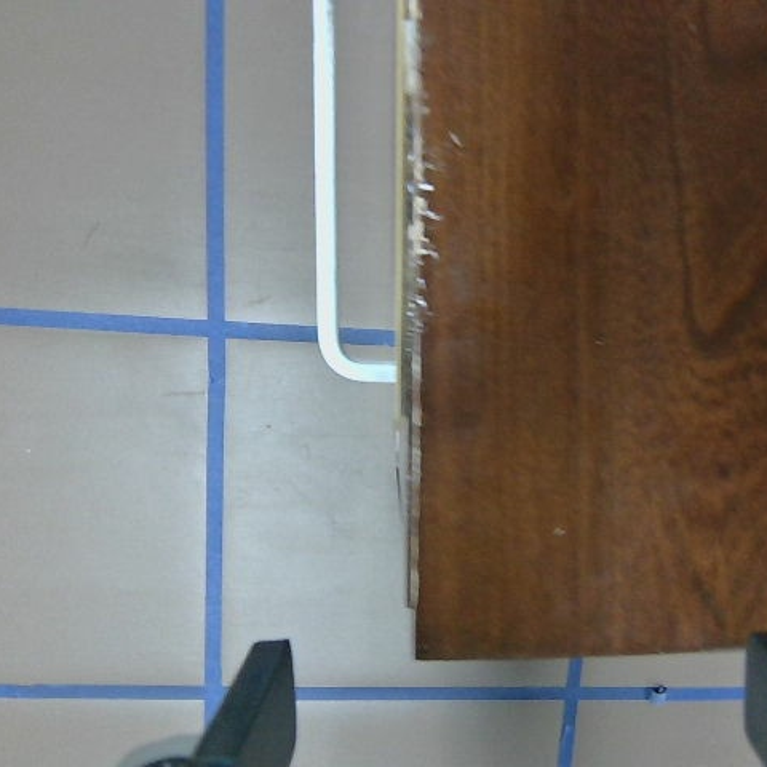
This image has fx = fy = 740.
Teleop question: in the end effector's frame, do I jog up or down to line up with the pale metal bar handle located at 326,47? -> The gripper should go up.
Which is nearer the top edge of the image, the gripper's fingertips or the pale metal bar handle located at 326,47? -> The pale metal bar handle located at 326,47 is nearer the top of the image than the gripper's fingertips.
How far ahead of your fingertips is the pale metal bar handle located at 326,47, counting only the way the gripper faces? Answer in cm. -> Close to 27.9 cm.
